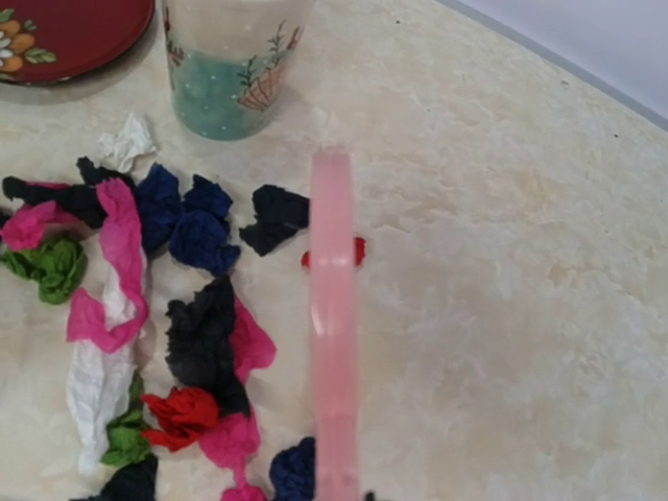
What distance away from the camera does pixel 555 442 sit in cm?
33.5

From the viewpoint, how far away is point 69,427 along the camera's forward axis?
10.58 inches

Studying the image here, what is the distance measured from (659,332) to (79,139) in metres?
0.471

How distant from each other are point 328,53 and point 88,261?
9.96 inches

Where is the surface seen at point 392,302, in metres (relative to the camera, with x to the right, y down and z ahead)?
(0.042, 0.034, 0.348)

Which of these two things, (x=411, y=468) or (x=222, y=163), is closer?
(x=411, y=468)

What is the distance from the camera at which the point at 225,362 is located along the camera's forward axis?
27.9 cm

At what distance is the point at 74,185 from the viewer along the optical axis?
0.304 m

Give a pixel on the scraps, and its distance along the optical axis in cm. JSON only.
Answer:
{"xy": [199, 312], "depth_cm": 28.6}

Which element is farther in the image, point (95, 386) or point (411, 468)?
point (411, 468)

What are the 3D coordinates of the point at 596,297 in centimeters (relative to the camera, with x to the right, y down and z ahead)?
(21.1, 3.7, 39.3)

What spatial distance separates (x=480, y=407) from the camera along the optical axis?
333 millimetres

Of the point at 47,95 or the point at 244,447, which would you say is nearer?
the point at 244,447

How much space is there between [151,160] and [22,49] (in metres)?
0.140

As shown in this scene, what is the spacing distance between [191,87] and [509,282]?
25.8 centimetres

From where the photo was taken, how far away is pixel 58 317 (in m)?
0.291

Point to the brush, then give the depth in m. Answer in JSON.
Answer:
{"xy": [334, 334], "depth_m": 0.108}

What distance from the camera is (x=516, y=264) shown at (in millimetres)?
386

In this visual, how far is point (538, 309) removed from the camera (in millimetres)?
375
